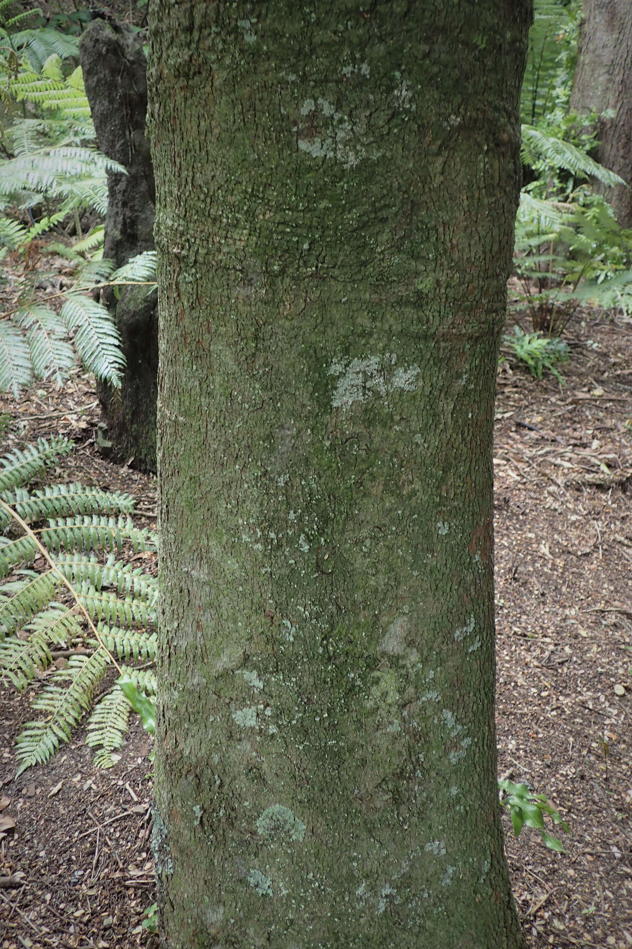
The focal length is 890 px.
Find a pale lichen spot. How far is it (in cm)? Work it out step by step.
Location: (369, 379)
Edge pixels: (337, 383), (419, 372)
Span in pixels = √((419 - 337)² + (383 - 372)²) = 83 px
Physical span ≈ 6.5 cm
Depth = focal length × physical span / span in pixels = 890 × 6.5 / 83 = 69.7 cm
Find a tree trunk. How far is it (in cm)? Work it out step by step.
Location: (125, 224)
Edge pixels: (114, 26), (144, 467)
Span in pixels = √((144 - 114)² + (467 - 26)²) = 442 px
Physical span ≈ 86.0 cm
Depth = focal length × physical span / span in pixels = 890 × 86.0 / 442 = 173.2 cm
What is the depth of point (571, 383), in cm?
231.1
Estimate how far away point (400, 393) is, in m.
0.710
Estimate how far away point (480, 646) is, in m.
0.798
